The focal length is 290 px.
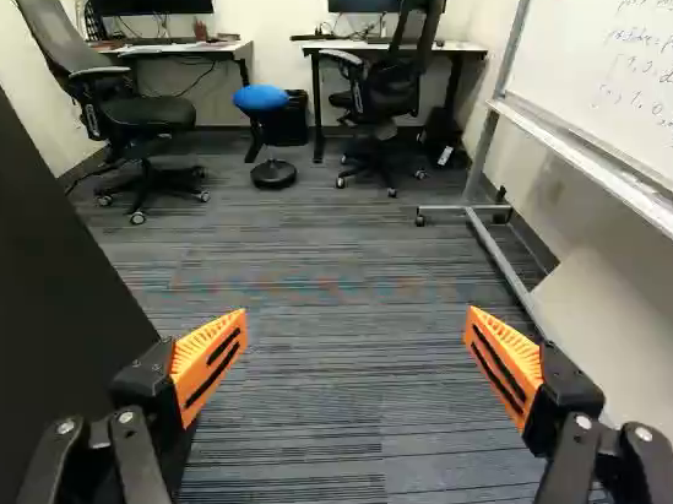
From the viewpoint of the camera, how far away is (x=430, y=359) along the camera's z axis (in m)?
1.062

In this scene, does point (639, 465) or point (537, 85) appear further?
point (537, 85)

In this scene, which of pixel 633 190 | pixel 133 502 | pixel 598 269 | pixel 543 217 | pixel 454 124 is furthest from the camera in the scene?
pixel 454 124

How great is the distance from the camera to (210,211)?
1.838 meters

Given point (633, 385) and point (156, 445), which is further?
point (633, 385)

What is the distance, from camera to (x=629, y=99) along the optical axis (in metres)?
0.671

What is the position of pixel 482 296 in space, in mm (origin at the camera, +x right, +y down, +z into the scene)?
(654, 198, 1286)

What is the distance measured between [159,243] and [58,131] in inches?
49.72

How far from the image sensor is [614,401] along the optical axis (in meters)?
0.833

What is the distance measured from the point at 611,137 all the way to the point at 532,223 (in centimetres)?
83.6

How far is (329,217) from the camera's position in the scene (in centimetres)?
177.7

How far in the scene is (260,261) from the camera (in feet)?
4.854

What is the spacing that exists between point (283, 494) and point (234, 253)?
105.7 cm

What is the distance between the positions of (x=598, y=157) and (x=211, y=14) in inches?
103.53

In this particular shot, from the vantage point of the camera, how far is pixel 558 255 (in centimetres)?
130.1

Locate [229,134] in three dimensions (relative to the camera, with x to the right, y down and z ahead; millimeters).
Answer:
(-1027, -1135, 2862)

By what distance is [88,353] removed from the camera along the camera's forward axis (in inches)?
19.70
